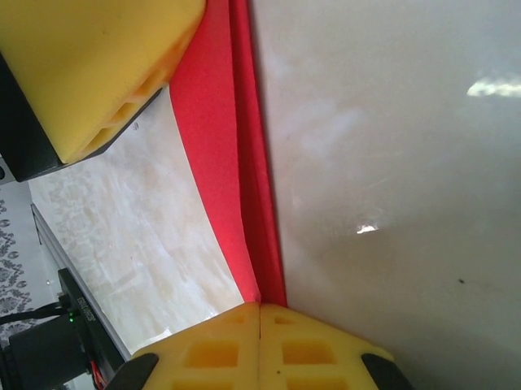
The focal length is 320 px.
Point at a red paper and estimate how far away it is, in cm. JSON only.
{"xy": [214, 97], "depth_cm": 8.3}
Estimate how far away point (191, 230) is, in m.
0.118
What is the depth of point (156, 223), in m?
0.141
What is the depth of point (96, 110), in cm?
8.2
